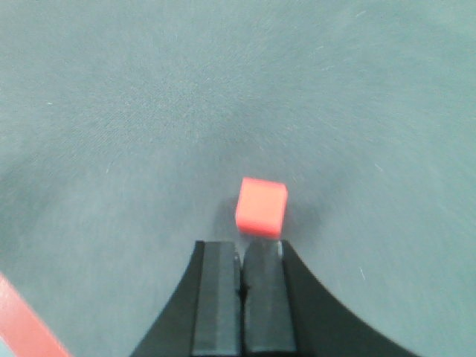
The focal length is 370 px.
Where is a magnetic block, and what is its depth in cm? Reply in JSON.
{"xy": [263, 198], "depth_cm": 28.5}
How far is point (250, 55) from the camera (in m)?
0.38
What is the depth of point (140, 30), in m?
0.40
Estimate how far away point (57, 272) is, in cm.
30.4
